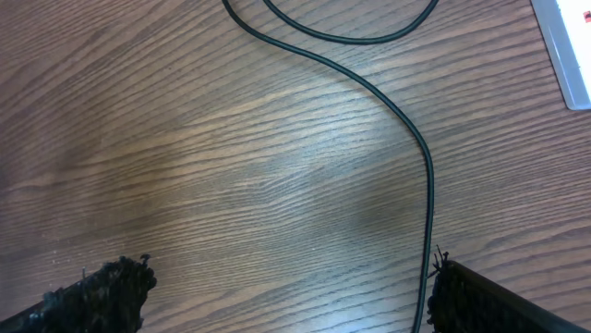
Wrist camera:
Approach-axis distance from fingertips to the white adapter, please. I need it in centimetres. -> 14.9 centimeters.
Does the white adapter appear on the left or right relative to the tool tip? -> Right.
